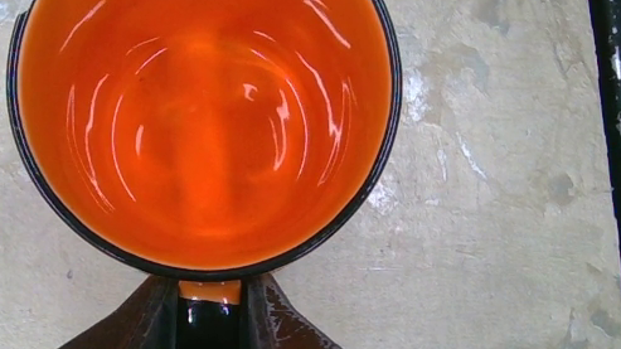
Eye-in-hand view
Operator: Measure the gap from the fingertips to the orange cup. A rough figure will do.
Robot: 6 centimetres
